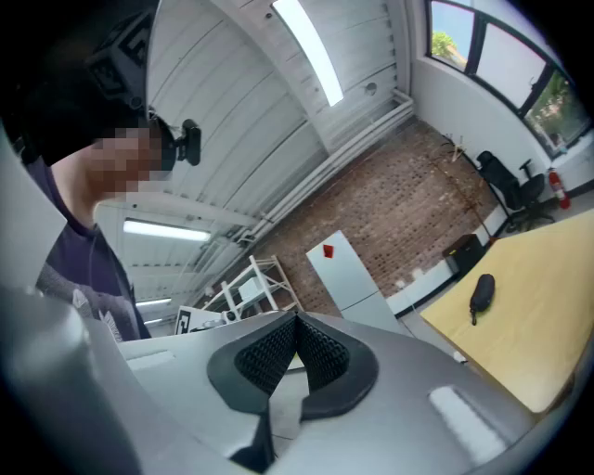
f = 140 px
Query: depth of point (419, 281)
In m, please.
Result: 1.54 meters
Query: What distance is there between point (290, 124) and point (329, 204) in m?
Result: 1.30 meters
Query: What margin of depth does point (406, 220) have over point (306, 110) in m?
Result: 0.48 meters
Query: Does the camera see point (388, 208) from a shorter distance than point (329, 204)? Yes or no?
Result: Yes
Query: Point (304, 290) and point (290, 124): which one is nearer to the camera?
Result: Point (290, 124)
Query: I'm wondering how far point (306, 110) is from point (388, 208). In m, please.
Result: 1.65 meters
